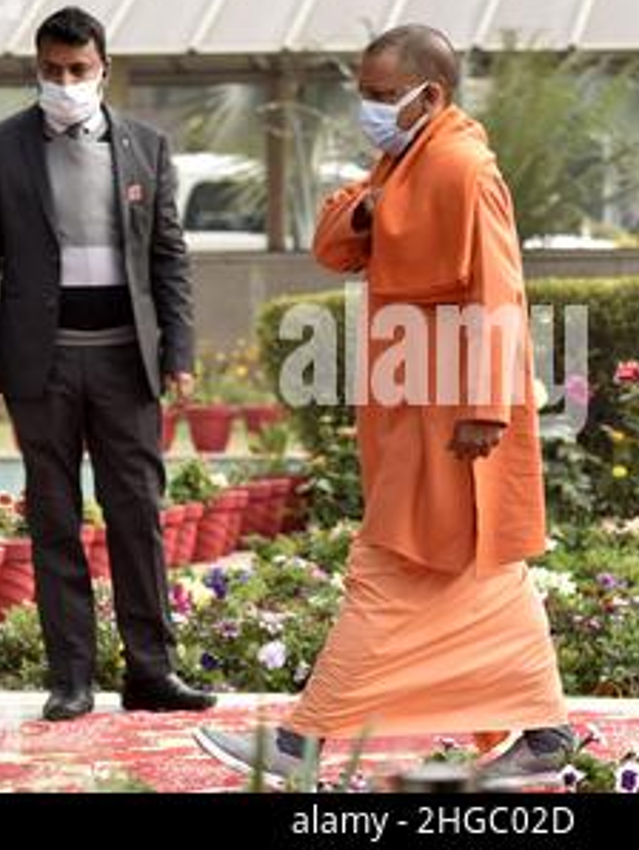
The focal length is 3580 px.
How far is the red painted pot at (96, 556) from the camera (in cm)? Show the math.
Opposite edges: (92, 525), (100, 580)
Actual size ≈ 18.4 cm
Apparent size = √((100 - 92)² + (580 - 525)²) = 56 px
Distance from the camera = focal length × actual size / apparent size = 3580 × 18.4 / 56 = 1176.3 cm
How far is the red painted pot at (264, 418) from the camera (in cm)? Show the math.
Opposite edges: (240, 414), (282, 414)
Actual size ≈ 23.3 cm
Apparent size = 282 - 240 = 42 px
Distance from the camera = focal length × actual size / apparent size = 3580 × 23.3 / 42 = 1986.0 cm
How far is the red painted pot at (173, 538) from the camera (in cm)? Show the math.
Opposite edges: (176, 504), (166, 564)
Actual size ≈ 21.9 cm
Apparent size = √((176 - 166)² + (564 - 504)²) = 61 px
Distance from the camera = focal length × actual size / apparent size = 3580 × 21.9 / 61 = 1285.3 cm
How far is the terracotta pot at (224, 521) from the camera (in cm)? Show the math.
Opposite edges: (229, 488), (212, 561)
Actual size ≈ 28.0 cm
Apparent size = √((229 - 212)² + (561 - 488)²) = 75 px
Distance from the camera = focal length × actual size / apparent size = 3580 × 28.0 / 75 = 1336.5 cm
